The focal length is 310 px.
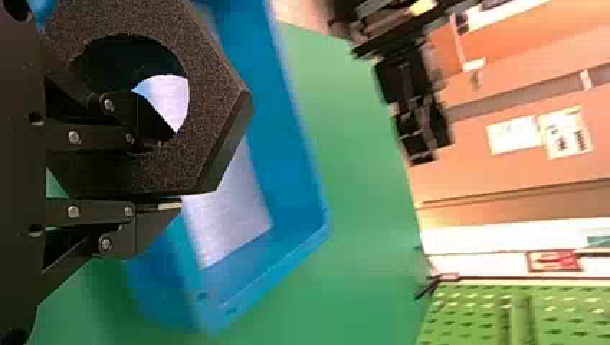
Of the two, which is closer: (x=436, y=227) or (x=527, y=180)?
(x=527, y=180)

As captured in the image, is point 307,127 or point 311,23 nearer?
point 307,127

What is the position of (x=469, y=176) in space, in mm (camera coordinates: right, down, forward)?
(1140, 5, 2160)

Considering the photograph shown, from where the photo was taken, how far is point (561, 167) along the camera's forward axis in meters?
1.907

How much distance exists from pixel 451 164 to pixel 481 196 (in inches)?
11.56

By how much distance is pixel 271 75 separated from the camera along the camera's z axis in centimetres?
41.5

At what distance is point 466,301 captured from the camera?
3.195 feet

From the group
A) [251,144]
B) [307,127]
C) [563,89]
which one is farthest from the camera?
[563,89]

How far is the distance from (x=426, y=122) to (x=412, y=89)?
0.036m

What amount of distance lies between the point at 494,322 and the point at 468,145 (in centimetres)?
155.4

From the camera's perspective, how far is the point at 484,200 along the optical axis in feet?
6.997

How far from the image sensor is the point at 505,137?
2039 mm

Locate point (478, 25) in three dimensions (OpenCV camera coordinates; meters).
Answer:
(1.131, -0.991, 2.025)

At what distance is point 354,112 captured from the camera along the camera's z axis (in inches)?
32.41

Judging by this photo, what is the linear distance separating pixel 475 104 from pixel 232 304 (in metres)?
2.268

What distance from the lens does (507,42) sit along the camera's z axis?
6.429 ft

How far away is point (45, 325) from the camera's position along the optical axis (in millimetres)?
249
